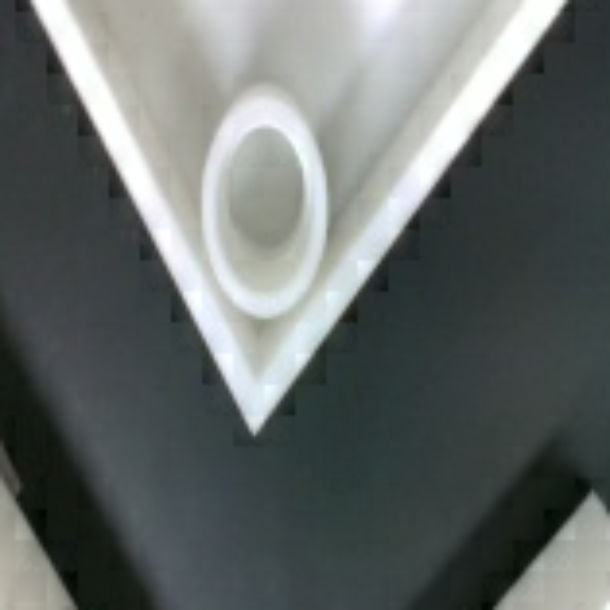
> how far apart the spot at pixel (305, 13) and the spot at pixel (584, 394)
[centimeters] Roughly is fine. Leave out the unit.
11
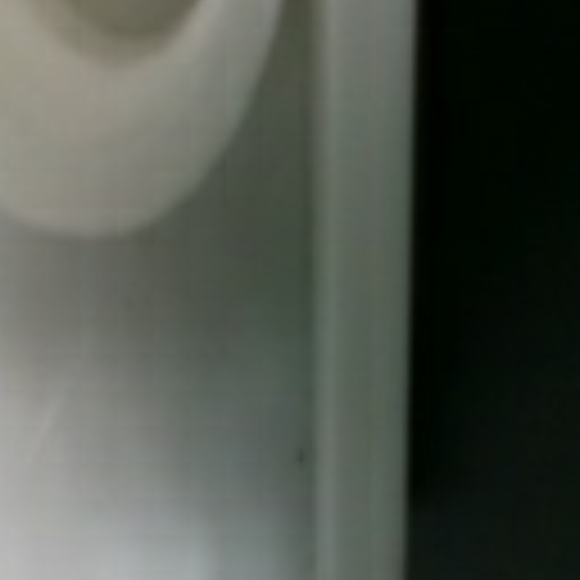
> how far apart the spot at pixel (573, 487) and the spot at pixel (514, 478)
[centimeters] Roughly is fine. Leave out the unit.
1
